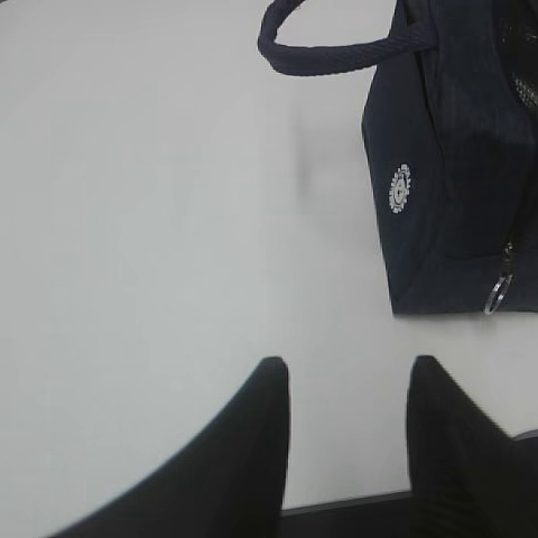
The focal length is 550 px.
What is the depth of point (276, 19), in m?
0.364
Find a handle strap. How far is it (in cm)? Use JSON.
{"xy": [288, 61], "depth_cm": 33.3}
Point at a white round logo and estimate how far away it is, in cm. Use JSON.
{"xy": [402, 179], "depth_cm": 38.6}
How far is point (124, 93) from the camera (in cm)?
57.0
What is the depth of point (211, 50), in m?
0.612
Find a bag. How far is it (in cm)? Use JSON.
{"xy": [502, 120], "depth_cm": 28.4}
